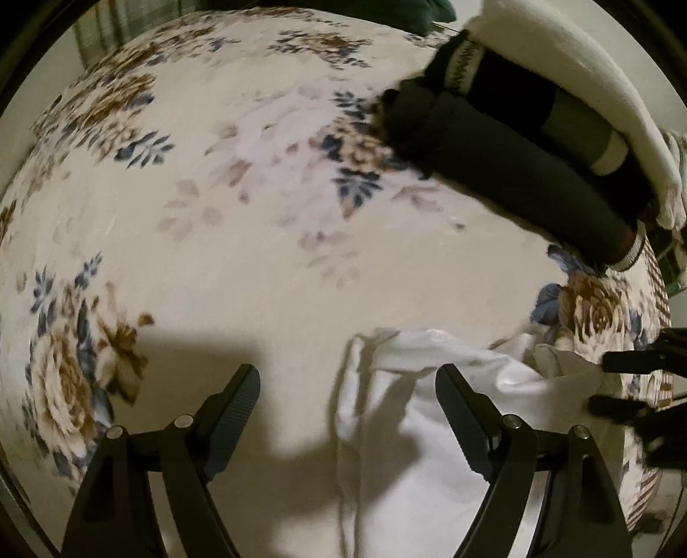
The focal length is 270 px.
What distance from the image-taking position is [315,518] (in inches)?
4.58

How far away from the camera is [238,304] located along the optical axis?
0.167 metres

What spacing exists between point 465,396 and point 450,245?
152 millimetres

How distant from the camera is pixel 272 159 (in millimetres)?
223

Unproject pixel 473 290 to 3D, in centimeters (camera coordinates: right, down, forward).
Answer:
(10.3, 0.8, 19.7)

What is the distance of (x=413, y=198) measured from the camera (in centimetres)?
22.7

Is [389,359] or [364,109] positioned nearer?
[389,359]

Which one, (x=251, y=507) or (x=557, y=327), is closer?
(x=251, y=507)

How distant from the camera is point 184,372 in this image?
0.143 m

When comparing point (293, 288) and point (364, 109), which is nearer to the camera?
point (293, 288)

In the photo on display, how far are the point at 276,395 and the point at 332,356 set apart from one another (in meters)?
0.043

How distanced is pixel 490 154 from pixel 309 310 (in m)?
0.228

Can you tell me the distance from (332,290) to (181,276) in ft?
0.360

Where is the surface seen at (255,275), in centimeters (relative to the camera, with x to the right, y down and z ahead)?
(-6.0, -0.3, 17.7)

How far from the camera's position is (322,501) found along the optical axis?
0.401 feet

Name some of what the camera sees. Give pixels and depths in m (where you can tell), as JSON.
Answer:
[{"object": "flowered bedspread", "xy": [266, 241], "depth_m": 0.188}, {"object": "small white garment", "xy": [413, 460]}, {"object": "folded white cloth", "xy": [575, 80]}]

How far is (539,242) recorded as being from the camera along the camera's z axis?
0.780 feet

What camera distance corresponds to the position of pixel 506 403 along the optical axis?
0.450 feet
